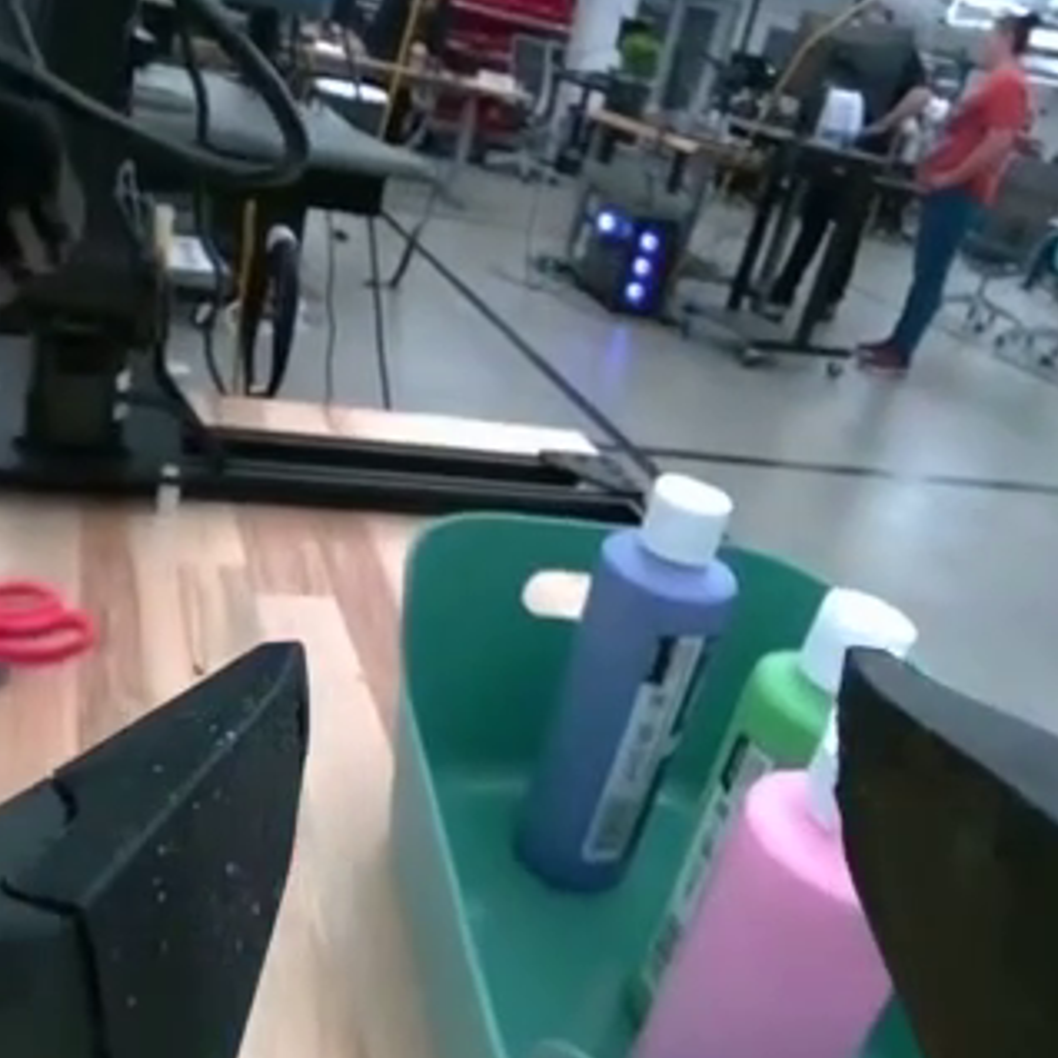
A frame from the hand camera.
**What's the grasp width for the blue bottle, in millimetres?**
43

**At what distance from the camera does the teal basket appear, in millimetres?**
388

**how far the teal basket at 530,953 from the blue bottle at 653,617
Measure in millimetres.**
132

